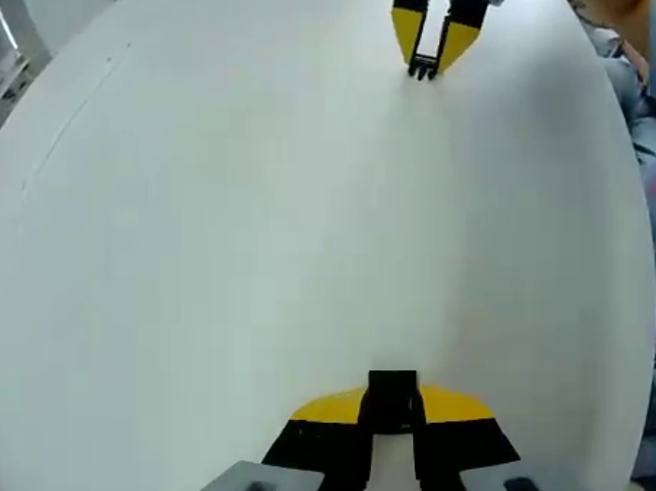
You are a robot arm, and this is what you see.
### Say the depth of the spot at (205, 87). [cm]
Its depth is about 20.9cm.

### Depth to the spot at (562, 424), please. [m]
About 0.096m.

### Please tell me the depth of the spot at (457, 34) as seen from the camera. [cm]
Close to 14.6cm.

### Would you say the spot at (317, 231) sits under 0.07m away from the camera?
no

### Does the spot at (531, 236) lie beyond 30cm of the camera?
no

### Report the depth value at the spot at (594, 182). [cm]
Estimated at 14.2cm.

